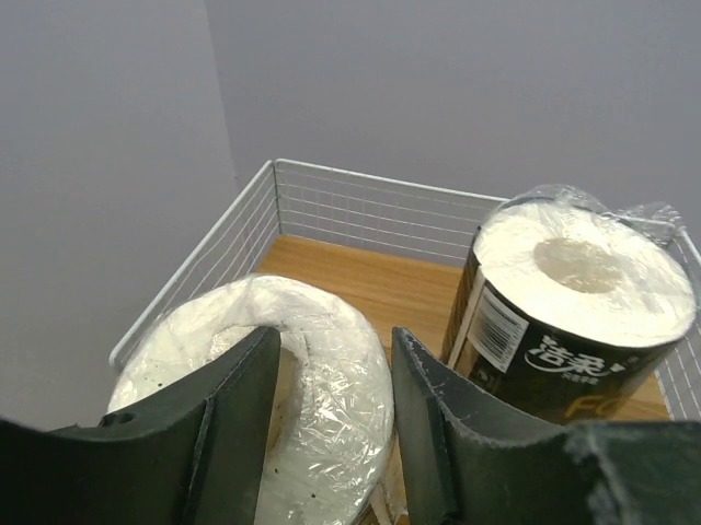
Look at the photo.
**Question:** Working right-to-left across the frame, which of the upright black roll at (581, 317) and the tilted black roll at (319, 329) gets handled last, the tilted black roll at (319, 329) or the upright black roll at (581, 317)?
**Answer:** the tilted black roll

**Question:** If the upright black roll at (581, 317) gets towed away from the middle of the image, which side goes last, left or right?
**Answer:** left

